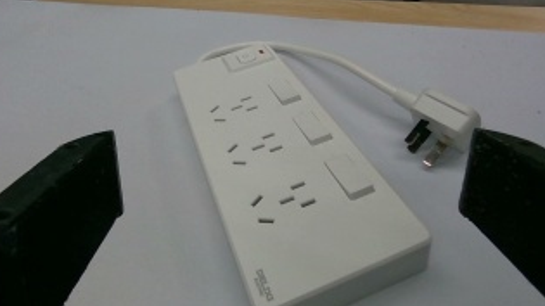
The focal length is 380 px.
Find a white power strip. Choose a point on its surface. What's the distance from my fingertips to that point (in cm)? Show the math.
Where the fingertips would meet: pixel (286, 140), depth ≈ 11.2 cm
White power strip: pixel (329, 239), depth ≈ 17.3 cm
Forward = object depth − fingertip depth = 17.3 − 11.2 = 6.1 cm
Right of the fingertips ≈ 2.5 cm
Down from the fingertips ≈ 4.9 cm
Total distance = √(forward² + right² + down²) = √(6.1² + 2.5² + 4.9²) = 8.2 cm
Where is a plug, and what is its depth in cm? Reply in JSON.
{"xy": [447, 120], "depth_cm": 21.1}
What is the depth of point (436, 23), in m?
0.383
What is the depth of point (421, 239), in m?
0.166
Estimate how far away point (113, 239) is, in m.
0.220
